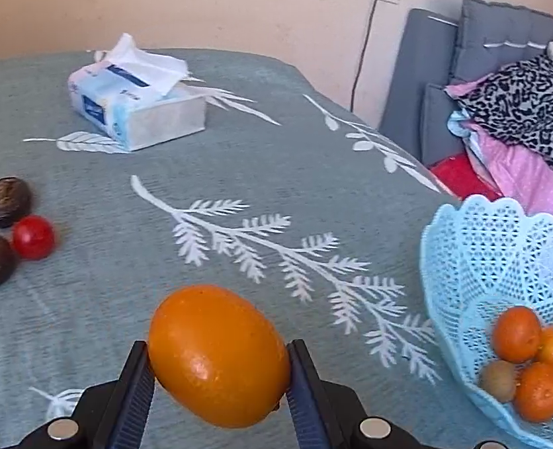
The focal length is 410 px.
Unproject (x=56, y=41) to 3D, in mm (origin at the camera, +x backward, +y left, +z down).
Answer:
(-912, 577, -512)

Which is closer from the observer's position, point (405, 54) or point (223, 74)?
point (223, 74)

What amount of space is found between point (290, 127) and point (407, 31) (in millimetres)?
1319

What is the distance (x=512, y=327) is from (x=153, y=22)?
113.8 cm

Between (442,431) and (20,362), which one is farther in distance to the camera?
(442,431)

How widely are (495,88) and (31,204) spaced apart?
5.260 feet

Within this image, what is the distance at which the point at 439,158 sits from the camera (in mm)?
1511

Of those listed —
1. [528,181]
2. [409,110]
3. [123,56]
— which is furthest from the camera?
[409,110]

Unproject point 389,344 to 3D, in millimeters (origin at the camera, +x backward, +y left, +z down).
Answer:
(-246, -74, 75)

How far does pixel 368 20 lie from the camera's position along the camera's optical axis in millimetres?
1372

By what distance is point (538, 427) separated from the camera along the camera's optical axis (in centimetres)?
19.8

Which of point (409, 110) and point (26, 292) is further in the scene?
point (409, 110)

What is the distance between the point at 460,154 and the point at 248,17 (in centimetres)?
92.6

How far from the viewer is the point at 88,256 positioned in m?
0.245

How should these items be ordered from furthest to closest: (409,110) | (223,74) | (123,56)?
(409,110)
(223,74)
(123,56)

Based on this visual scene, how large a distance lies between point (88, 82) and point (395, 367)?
0.373 meters

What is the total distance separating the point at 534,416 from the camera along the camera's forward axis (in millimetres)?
199

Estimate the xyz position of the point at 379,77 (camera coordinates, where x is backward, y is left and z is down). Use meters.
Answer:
(-1.555, -0.431, -0.598)

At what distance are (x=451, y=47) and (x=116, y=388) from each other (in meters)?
1.757

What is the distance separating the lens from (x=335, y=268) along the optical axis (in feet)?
0.958

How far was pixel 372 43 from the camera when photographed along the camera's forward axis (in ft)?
4.725

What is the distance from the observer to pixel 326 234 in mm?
321

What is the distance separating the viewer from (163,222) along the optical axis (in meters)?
0.286
